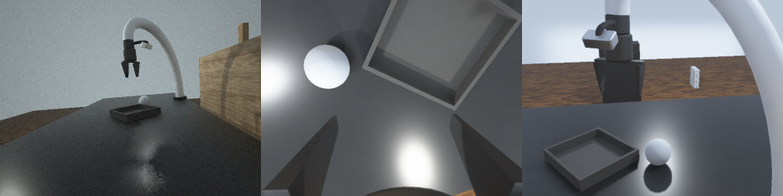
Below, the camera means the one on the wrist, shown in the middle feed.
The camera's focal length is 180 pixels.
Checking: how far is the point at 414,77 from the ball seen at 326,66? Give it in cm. about 15.2 cm
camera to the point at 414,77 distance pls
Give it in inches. about 12.8 in
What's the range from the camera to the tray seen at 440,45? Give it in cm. about 30.0 cm
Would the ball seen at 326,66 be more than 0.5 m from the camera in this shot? no
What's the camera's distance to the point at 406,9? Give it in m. about 0.275 m
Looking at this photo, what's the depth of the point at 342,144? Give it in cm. about 39.0 cm
